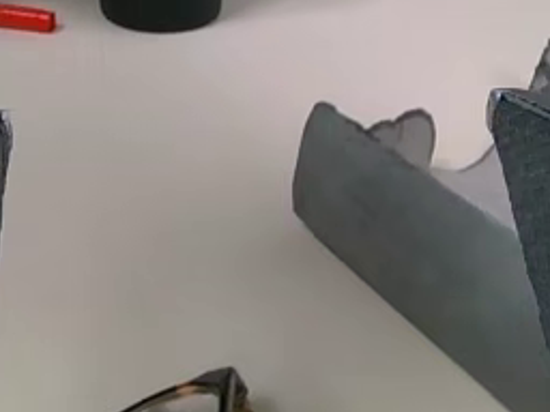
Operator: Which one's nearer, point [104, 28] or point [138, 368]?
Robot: Point [138, 368].
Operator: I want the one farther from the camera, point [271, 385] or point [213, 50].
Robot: Point [213, 50].
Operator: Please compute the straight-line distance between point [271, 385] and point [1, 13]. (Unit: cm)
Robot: 24.7 cm.
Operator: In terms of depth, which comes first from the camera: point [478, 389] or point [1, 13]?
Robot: Point [478, 389].
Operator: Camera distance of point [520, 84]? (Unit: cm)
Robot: 37.5 cm.
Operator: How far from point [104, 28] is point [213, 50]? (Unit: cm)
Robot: 5.6 cm.
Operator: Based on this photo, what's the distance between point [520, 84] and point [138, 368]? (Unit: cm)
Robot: 22.9 cm.
